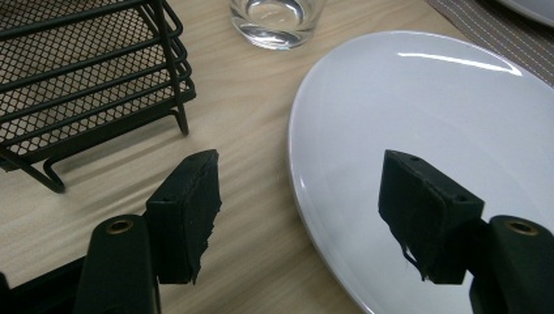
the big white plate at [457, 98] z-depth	19.4cm
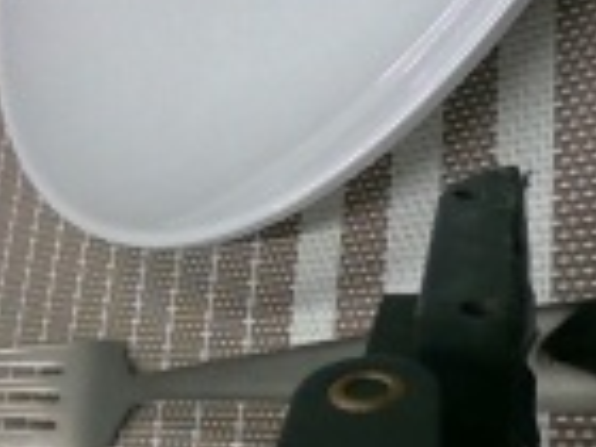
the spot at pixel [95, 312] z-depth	22.6cm
